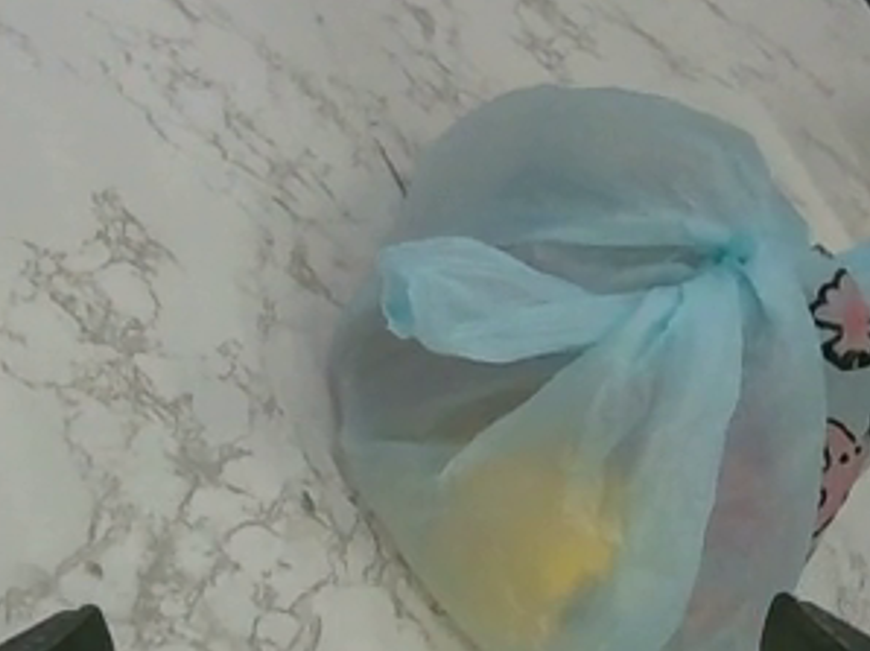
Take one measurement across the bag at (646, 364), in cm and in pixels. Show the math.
Physical size: about 23.2 cm
Opposite edges: (409, 191), (839, 504)
Size in pixels = sqrt((839 - 409)^2 + (504 - 191)^2) = 532 px
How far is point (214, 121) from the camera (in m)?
0.568
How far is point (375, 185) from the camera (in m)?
0.587
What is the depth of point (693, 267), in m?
0.452
